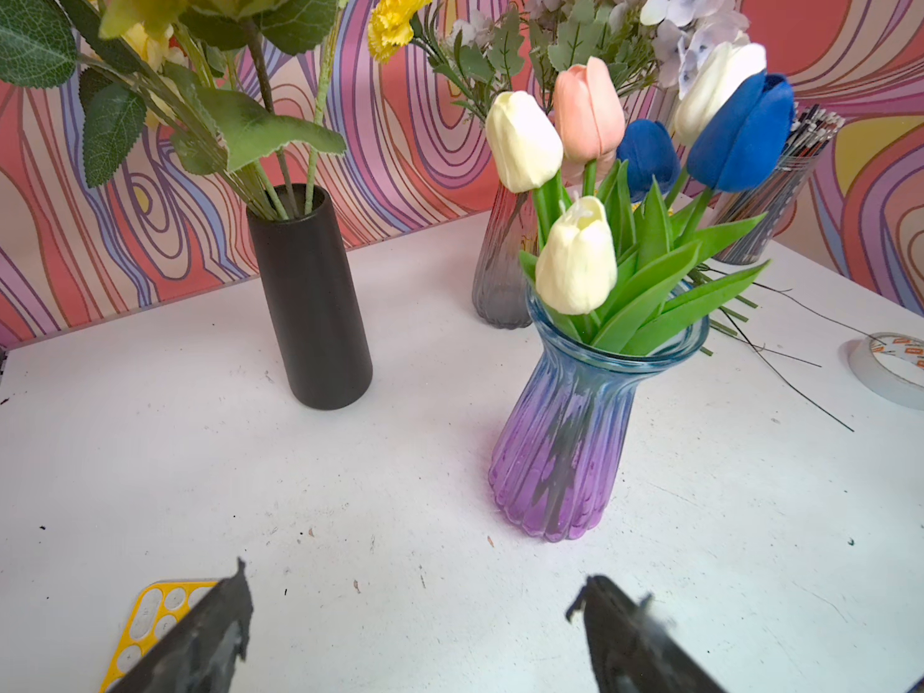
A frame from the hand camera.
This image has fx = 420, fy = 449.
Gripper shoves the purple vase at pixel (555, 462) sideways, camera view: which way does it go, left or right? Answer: right
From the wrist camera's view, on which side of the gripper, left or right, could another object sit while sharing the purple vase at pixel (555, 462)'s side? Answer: right
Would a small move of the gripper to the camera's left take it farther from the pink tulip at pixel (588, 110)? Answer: yes
